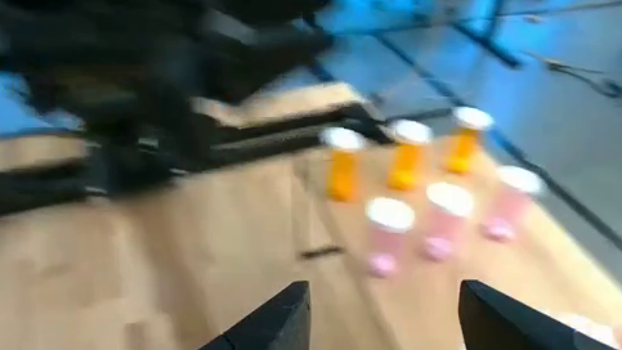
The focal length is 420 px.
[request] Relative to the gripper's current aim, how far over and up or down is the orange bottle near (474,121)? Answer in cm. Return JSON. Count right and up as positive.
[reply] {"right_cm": 10.0, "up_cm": 1.0}
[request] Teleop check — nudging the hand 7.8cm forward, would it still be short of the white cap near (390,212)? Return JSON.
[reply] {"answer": true}
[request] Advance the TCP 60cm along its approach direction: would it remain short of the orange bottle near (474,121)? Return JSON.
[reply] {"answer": false}
